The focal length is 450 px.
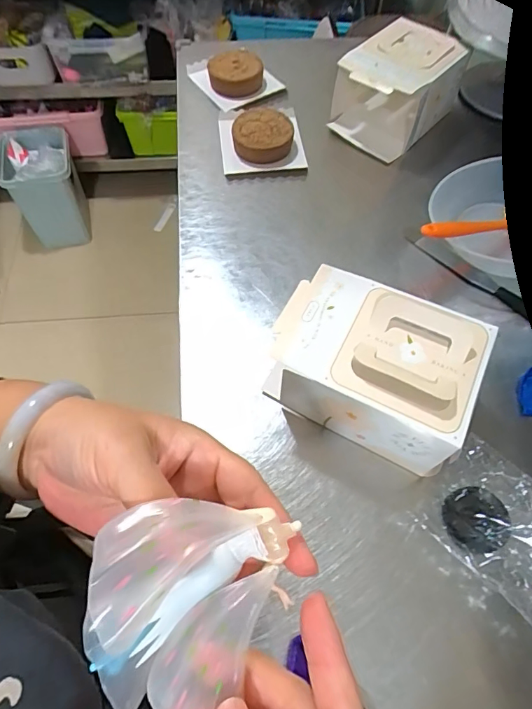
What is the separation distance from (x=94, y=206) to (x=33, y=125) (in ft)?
1.19

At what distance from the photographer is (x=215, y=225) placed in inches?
25.70

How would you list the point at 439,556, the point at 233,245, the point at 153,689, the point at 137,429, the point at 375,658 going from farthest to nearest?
1. the point at 233,245
2. the point at 439,556
3. the point at 375,658
4. the point at 137,429
5. the point at 153,689

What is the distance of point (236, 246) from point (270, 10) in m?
1.22

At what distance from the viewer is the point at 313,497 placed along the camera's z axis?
1.529 feet

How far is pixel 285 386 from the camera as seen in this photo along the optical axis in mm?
459

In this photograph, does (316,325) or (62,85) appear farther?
(62,85)

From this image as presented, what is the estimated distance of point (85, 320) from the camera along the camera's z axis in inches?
63.27

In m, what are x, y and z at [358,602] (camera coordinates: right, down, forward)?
(0.088, 0.234, 0.424)

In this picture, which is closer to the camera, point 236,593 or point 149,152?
point 236,593

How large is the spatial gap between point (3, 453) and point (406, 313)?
1.193 feet

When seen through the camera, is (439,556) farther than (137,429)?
Yes

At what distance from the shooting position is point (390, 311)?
44.7 centimetres

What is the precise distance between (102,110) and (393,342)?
1.60m

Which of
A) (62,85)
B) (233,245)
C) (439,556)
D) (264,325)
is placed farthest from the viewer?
(62,85)

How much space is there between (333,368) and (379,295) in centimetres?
10.1

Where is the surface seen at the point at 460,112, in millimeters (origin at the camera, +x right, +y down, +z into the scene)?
(367, -455, 846)

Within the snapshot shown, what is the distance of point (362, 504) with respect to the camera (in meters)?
0.47

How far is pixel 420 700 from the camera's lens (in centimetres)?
38.6

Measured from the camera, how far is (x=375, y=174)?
2.519 ft

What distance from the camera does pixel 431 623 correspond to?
1.364 ft

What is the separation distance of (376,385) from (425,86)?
0.51m

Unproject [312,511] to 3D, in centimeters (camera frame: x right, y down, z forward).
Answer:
(4.8, 16.1, 46.0)
